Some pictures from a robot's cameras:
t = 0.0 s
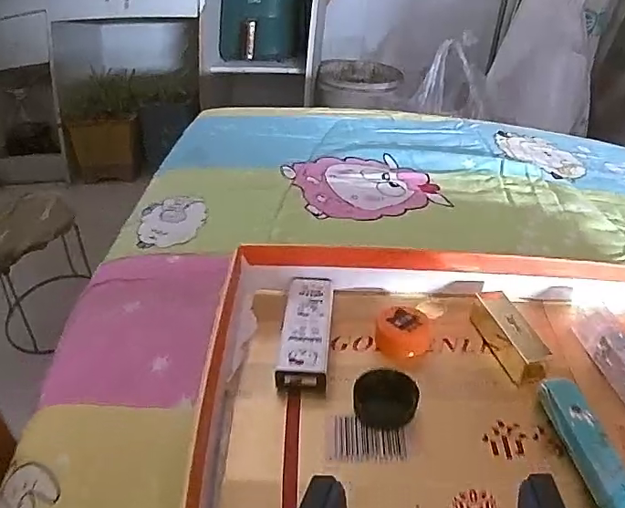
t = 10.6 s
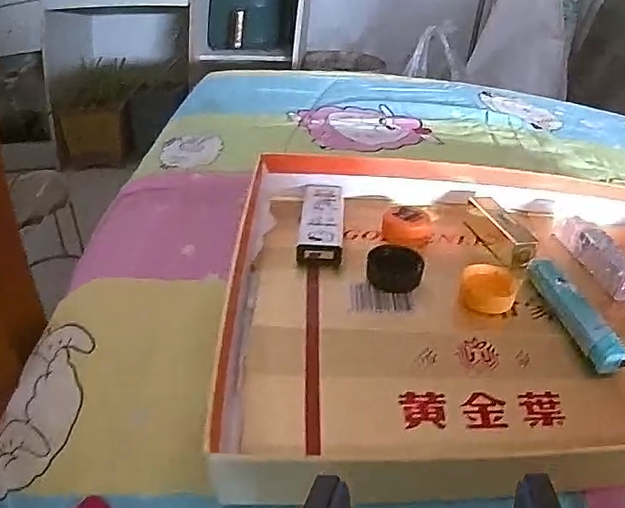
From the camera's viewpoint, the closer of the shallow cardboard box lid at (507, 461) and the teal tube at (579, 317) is the shallow cardboard box lid.
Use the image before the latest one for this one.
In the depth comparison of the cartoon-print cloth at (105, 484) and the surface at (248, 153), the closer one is the cartoon-print cloth at (105, 484).
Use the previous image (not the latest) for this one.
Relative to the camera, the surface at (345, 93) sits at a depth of 1735 millimeters.
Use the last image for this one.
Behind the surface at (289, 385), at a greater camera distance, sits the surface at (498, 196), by 131 millimeters.
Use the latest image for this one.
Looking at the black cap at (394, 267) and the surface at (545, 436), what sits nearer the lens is the surface at (545, 436).
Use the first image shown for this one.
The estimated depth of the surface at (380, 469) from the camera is 226 millimeters.
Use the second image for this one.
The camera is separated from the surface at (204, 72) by 1713 millimeters.
